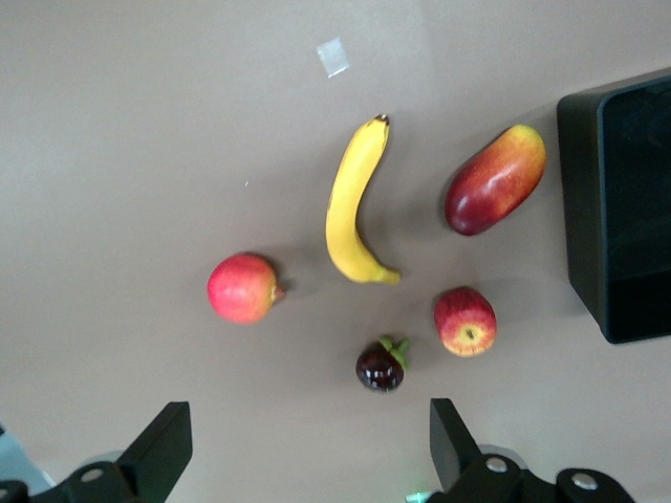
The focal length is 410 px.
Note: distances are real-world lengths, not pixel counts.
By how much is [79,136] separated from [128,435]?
0.455 metres

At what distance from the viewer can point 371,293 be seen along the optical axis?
1.646 ft

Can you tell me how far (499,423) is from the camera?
1.873 feet

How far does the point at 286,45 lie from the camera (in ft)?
1.301

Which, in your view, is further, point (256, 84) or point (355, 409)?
point (355, 409)

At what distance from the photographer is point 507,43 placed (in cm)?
38.3

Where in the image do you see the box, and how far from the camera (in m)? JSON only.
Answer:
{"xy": [582, 210], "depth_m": 0.387}

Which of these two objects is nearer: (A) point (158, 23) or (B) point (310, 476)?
(A) point (158, 23)

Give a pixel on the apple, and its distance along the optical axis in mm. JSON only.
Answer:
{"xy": [464, 321], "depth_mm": 440}

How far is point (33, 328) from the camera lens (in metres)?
0.559

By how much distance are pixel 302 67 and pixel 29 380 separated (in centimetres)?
59.6

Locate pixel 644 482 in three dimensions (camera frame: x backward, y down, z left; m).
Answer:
(-0.597, 0.334, -0.451)

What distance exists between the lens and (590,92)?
0.356m

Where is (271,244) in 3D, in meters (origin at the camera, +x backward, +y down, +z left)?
(-0.484, -0.014, 0.080)

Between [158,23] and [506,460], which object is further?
[158,23]

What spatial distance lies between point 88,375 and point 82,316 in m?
0.103

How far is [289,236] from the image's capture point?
0.478 metres

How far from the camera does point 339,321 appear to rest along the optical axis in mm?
520

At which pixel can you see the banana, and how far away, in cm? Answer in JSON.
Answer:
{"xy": [352, 205], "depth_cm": 42.5}

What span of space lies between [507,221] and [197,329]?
411 mm
